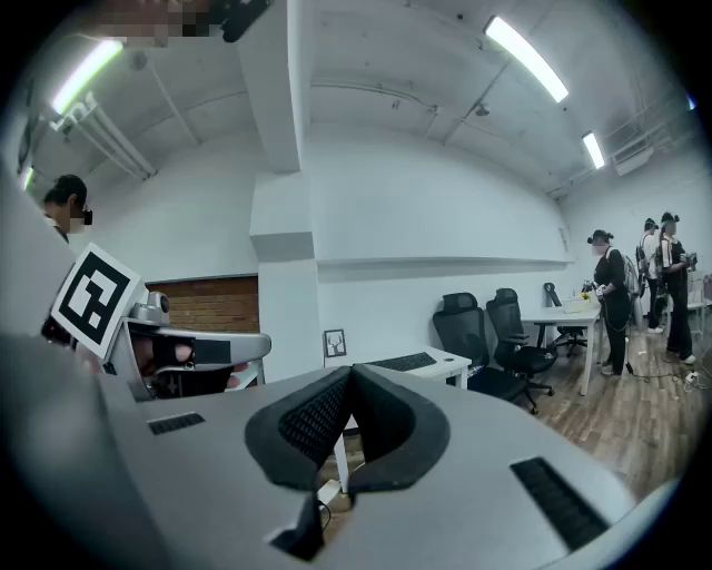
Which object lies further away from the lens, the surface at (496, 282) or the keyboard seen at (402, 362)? The surface at (496, 282).
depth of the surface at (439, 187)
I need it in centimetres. Roughly 146.7 centimetres.
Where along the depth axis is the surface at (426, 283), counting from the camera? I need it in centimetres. Roughly 143.8 centimetres.
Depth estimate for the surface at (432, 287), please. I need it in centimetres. Roughly 143.9 centimetres.
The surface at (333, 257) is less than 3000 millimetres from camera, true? Yep.
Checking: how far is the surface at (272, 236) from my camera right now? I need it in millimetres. Roughly 978 millimetres.
